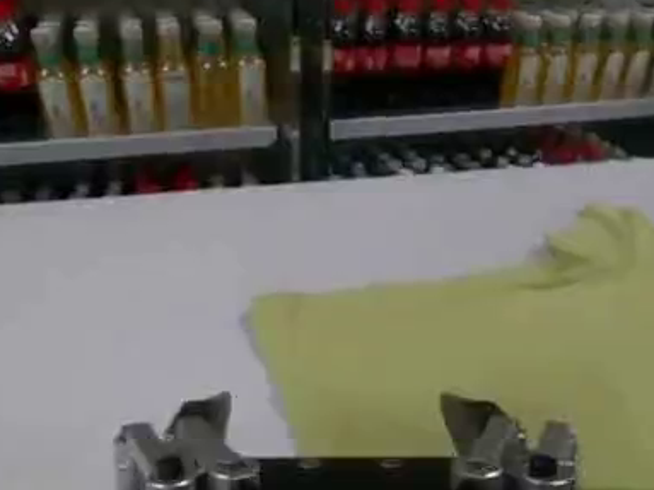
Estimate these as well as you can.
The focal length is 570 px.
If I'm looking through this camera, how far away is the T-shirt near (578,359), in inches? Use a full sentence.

Looking through the camera, the T-shirt near (578,359) is about 15.2 in away.

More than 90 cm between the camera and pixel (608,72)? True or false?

true

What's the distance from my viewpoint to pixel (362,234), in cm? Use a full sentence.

The camera is separated from pixel (362,234) by 56.2 cm.

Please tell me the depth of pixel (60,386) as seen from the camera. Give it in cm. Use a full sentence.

Pixel (60,386) is at a depth of 34.8 cm.

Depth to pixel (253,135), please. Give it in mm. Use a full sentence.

The distance between the lens and pixel (253,135) is 1123 mm.

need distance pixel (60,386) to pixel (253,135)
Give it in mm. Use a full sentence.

Measured in 3D, the distance from pixel (60,386) to pixel (253,135) is 834 mm.

